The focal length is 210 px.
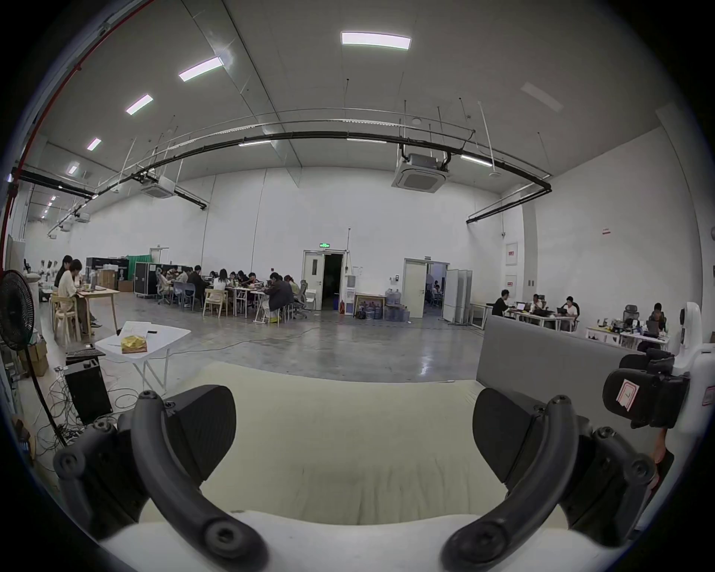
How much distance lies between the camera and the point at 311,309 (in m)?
7.380

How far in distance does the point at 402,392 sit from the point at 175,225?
417.15 inches

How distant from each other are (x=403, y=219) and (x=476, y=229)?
3101 mm

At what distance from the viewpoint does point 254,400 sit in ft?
3.072

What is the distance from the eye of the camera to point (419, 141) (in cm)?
314.5

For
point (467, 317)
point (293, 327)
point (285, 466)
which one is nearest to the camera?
point (285, 466)

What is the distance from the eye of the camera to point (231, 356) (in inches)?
98.41

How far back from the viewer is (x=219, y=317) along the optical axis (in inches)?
179.03

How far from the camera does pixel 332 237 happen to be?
23.896 ft

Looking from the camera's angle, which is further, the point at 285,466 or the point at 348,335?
the point at 348,335

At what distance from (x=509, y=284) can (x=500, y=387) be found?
7.844 meters

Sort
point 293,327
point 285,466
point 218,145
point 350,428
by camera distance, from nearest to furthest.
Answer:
point 285,466 → point 350,428 → point 218,145 → point 293,327

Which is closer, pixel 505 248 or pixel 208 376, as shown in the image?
pixel 208 376

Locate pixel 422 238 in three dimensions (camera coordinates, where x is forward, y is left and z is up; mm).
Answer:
(7433, -2400, 1770)

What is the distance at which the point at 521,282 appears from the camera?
6273 millimetres

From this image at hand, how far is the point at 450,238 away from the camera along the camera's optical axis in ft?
24.496

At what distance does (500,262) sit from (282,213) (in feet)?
29.245

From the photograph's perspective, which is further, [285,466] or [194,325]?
[194,325]

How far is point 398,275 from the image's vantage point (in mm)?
7415

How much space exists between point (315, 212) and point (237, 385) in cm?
703.2

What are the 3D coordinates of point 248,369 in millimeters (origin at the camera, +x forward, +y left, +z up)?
(1301, 770, -584)

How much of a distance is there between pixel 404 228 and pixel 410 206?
3.033 feet

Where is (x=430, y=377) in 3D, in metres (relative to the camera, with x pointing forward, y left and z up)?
(2.544, -0.965, -1.209)
